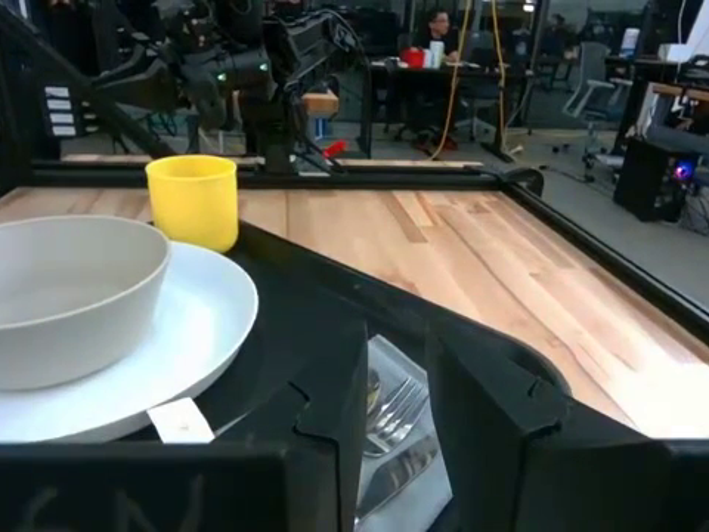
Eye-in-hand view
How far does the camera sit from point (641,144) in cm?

310.2

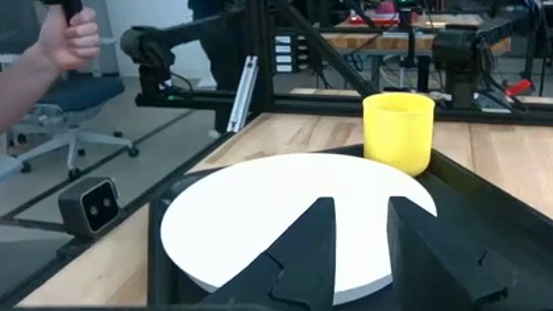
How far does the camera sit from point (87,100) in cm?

267.3

